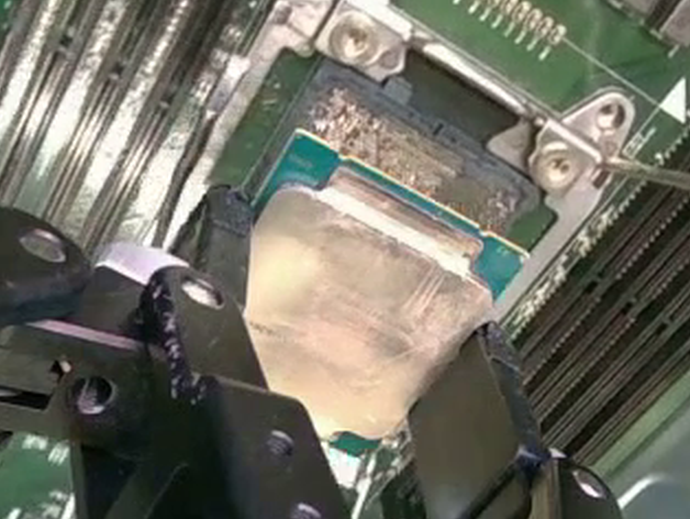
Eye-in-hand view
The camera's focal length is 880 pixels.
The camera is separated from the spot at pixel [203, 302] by eleven centimetres.
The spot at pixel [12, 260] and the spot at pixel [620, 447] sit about sixteen centimetres from each other.
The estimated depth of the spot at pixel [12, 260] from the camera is ten centimetres.
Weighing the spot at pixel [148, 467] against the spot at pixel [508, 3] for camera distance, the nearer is the spot at pixel [148, 467].
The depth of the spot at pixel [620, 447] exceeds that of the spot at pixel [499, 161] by four centimetres.
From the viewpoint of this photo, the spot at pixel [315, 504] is eight centimetres away.
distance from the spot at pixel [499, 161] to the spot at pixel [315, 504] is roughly eleven centimetres
